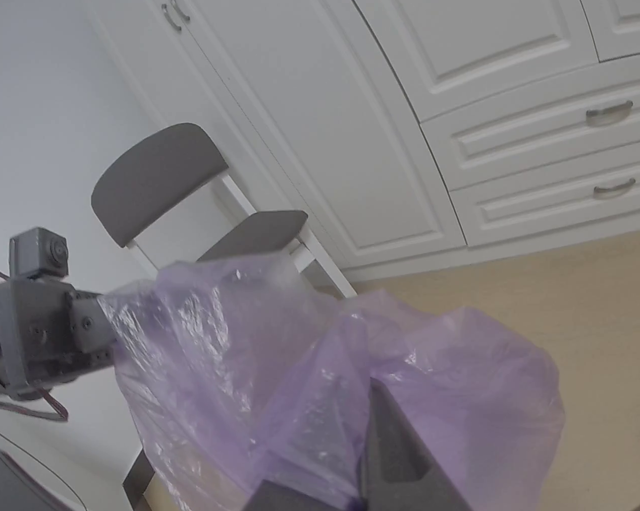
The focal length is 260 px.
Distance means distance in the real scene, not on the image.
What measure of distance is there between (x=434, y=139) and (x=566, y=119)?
0.287m

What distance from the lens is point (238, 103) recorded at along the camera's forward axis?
643mm

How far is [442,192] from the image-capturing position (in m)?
0.582

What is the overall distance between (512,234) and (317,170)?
548mm

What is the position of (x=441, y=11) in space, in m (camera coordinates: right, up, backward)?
(0.209, 0.446, -0.330)

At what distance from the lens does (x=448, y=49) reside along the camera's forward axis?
0.373 metres

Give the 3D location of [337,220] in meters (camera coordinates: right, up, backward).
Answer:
(0.053, 0.107, -0.791)

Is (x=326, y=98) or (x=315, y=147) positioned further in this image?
(x=315, y=147)

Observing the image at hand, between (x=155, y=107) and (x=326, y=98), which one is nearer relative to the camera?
(x=326, y=98)

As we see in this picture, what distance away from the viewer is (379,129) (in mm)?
545

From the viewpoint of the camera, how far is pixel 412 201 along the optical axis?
25.12 inches

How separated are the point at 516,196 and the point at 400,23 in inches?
18.02

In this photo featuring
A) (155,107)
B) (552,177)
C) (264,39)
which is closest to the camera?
(552,177)

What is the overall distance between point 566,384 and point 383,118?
2.169 ft

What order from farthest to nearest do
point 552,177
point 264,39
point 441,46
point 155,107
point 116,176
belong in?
point 155,107 → point 116,176 → point 264,39 → point 552,177 → point 441,46

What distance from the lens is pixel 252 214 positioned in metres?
0.757

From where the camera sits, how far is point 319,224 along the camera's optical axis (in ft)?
2.733

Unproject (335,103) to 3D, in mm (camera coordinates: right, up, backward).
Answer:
(30, 348, -546)

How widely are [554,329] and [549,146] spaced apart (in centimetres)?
39.2

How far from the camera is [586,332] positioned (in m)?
0.360

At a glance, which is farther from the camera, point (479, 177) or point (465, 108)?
point (479, 177)

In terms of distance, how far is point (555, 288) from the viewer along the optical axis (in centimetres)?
47.3

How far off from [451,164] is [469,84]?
0.179 metres
